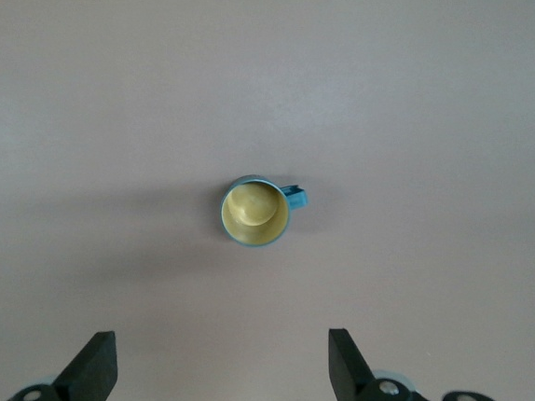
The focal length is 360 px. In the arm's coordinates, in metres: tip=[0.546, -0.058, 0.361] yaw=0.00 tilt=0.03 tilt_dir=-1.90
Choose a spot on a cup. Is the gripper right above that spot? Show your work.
Cup: pixel (257, 207)
Spot straight below the gripper: (238, 210)
Error right in the picture ≈ 0.027 m
Error up in the picture ≈ 0.004 m
Picture right, in the arm's axes = (cos(yaw), sin(yaw)) = (cos(0.00), sin(0.00)) = (1.000, 0.000)
Picture up, in the arm's axes = (-sin(yaw), cos(yaw)) = (0.000, 1.000)
Move = error right * picture right + error up * picture up = 0.027 * (1.000, 0.000) + 0.004 * (0.000, 1.000) = (0.027, 0.004) m
New position = tip + move = (0.546, -0.058) + (0.027, 0.004) = (0.573, -0.054) m
Length of the move = sqrt(0.027^2 + 0.004^2) = 0.027 m
Lined up (within 0.02 m)? 0.027 >= 0.02, so no
